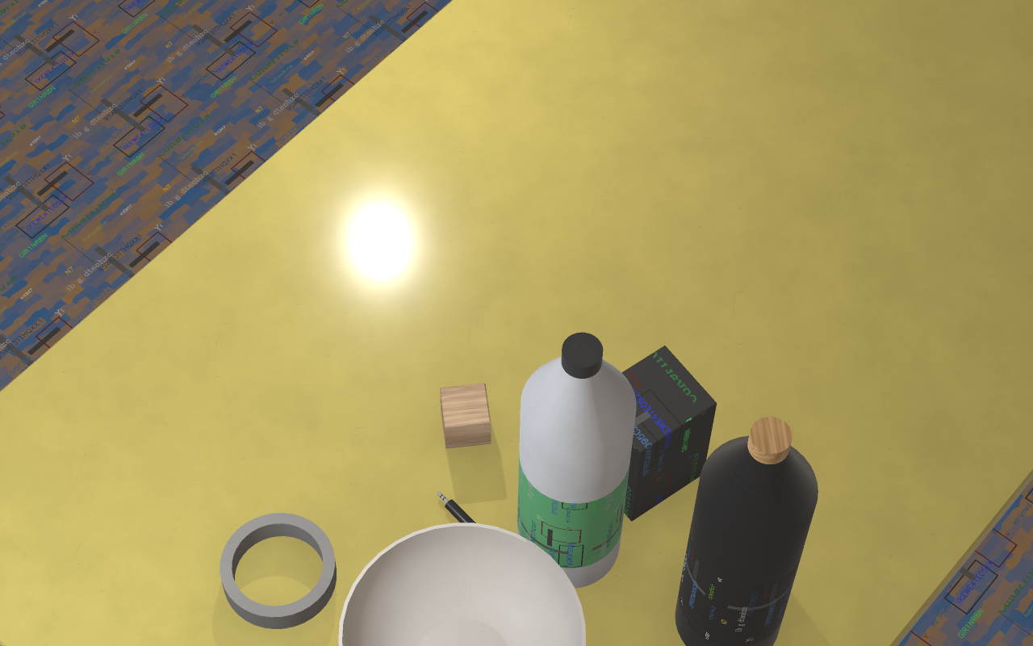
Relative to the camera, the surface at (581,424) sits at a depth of 1.50 m.
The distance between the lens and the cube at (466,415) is 1.75 m.
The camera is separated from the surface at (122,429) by 1.79 m.
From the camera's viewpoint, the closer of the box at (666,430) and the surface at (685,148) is the box at (666,430).
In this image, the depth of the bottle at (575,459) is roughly 1.52 m.
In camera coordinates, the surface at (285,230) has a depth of 1.90 m.
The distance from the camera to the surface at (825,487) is 1.76 m.
